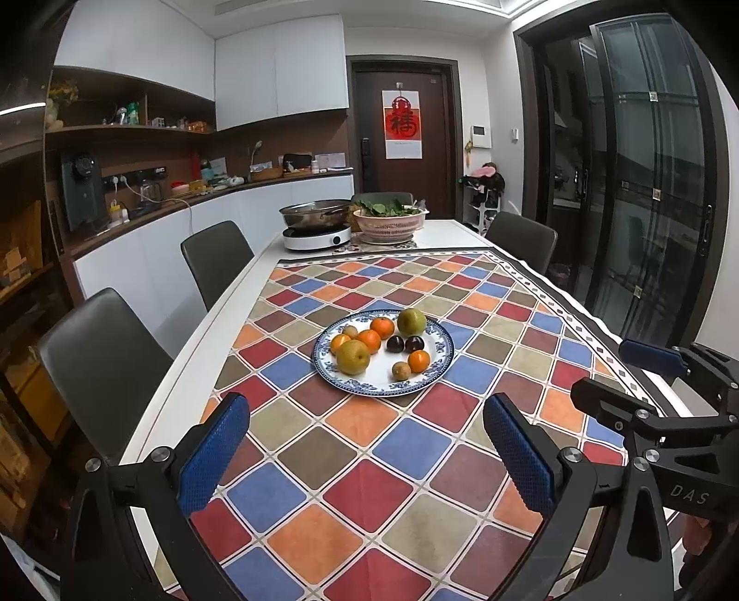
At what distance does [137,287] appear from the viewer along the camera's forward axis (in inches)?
32.85

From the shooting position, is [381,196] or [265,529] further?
[381,196]

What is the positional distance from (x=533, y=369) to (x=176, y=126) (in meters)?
2.392

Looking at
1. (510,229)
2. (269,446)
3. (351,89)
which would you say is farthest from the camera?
(351,89)

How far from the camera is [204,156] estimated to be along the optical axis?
6.154 feet

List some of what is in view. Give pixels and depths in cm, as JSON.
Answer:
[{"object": "blue-rimmed white plate", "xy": [438, 370], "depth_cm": 38.0}, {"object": "green pear", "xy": [411, 322], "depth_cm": 45.0}, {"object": "yellow pear", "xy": [352, 356], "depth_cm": 38.0}, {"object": "white induction cooker", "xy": [317, 236], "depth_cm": 89.3}]

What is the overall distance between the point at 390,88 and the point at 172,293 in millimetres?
2341

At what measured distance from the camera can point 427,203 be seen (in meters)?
2.458

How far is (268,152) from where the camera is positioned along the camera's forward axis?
1949 millimetres

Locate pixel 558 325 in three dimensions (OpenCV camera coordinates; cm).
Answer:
(38.1, 2.2, 47.2)

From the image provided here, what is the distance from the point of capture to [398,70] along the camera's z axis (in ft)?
5.993

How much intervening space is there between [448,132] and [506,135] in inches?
22.87

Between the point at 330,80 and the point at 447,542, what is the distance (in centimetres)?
230.6

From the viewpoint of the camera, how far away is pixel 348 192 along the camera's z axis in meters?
1.955

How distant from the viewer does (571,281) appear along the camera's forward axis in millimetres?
1534

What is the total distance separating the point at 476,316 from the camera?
20.48 inches

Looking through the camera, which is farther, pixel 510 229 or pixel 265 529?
pixel 510 229

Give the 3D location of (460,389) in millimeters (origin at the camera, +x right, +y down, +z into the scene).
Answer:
(128, 102, 362)
